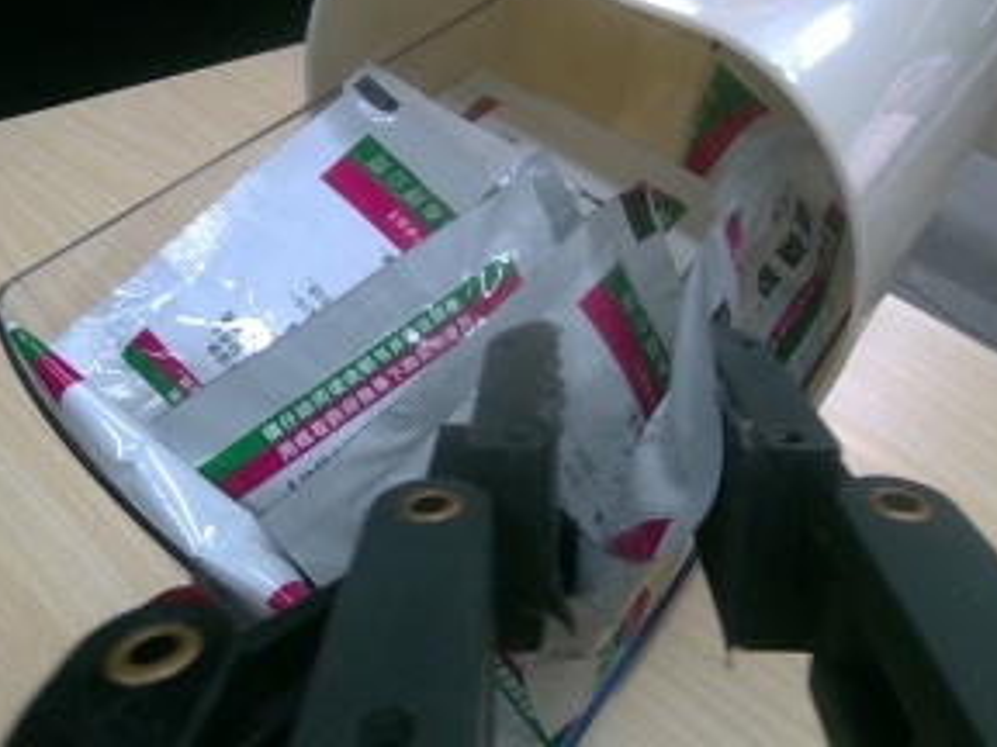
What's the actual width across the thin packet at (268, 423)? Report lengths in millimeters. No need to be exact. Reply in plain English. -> I'd put it at 16 millimeters.
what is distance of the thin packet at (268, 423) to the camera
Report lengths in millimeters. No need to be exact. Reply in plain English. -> The camera is 108 millimeters from the thin packet at (268, 423).
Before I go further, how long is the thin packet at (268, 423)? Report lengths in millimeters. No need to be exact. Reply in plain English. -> Best guess, 72 millimeters.
